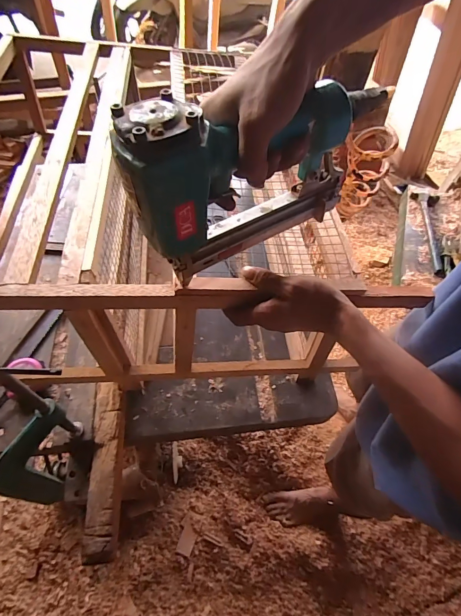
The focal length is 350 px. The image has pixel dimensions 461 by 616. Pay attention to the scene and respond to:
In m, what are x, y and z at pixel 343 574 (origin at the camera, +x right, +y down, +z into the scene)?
(0.323, 0.763, 1.005)

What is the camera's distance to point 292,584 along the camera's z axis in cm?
101.8

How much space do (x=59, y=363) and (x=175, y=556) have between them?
0.752 metres

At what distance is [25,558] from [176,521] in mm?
440

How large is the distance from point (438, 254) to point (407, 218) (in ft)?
0.562

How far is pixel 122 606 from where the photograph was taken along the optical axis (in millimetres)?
983

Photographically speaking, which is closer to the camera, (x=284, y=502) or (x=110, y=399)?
(x=110, y=399)

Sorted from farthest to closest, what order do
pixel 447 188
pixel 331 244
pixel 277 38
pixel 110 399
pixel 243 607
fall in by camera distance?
pixel 447 188 → pixel 243 607 → pixel 110 399 → pixel 331 244 → pixel 277 38

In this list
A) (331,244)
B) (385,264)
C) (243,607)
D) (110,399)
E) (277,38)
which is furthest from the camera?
(385,264)

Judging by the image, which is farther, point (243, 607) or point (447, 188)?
point (447, 188)

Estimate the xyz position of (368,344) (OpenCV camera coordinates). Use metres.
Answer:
(0.135, 0.035, 0.343)

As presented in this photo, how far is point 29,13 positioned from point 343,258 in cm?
272.1

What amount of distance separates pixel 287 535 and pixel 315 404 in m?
0.670

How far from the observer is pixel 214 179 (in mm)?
279

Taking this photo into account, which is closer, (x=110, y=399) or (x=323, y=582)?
(x=110, y=399)

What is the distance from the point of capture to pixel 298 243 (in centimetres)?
44.6

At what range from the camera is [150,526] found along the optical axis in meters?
1.090

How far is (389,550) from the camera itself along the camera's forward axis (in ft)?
3.433

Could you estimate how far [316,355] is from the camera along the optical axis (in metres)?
0.570

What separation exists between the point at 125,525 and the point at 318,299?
1.069 metres

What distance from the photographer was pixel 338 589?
1.000m

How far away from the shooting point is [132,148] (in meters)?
0.219

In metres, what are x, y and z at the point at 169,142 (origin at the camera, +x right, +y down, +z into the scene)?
(-0.038, -0.104, 0.220)
